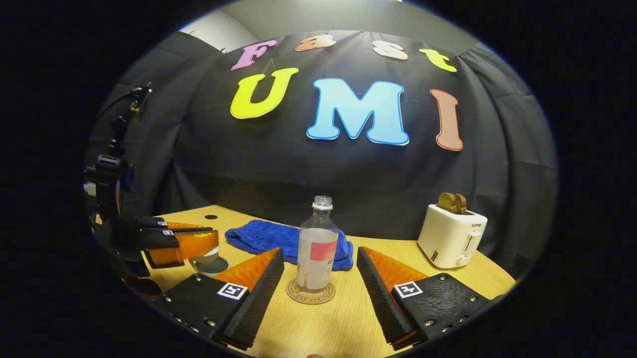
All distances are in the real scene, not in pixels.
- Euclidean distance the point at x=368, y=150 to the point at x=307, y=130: 0.240 m.
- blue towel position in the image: x=269, y=238
